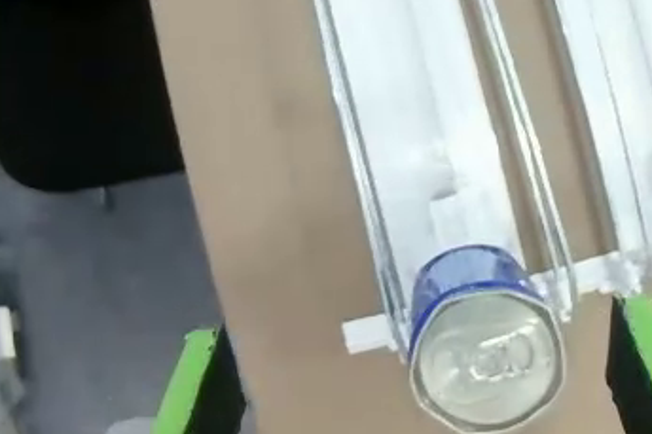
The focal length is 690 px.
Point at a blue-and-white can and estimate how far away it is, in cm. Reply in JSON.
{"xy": [488, 357], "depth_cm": 21.1}
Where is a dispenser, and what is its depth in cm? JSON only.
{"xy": [412, 86], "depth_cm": 34.9}
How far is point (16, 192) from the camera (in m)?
1.255
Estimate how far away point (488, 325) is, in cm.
21.2
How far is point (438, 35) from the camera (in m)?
0.349
